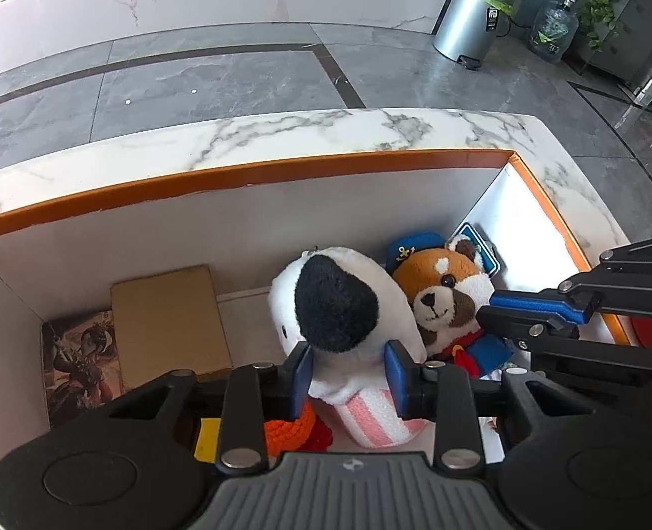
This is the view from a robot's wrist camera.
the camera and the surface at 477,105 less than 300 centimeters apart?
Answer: Yes.
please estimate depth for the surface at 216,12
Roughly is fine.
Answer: 113 centimeters.
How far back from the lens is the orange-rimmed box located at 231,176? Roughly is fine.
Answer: 15 centimeters.
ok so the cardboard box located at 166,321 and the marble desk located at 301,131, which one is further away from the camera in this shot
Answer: The marble desk.
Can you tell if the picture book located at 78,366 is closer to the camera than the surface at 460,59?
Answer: Yes.
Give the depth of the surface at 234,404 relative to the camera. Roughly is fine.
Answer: 8 centimeters.
